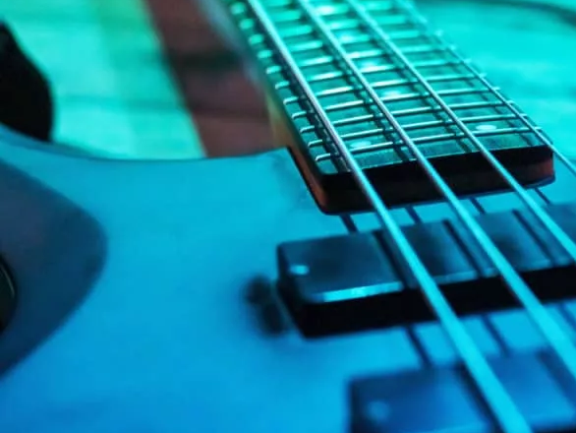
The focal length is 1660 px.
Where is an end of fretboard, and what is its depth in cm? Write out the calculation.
Pixel: (422, 183)
Edges: (310, 189), (551, 165)
Apparent size = sqrt((551 - 310)^2 + (189 - 165)^2) = 242 px
True size ≈ 6.2 cm
Distance = focal length * true size / apparent size = 1660 * 6.2 / 242 = 42.5 cm
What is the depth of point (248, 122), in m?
0.59
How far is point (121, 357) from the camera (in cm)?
36.2
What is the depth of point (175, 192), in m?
0.42
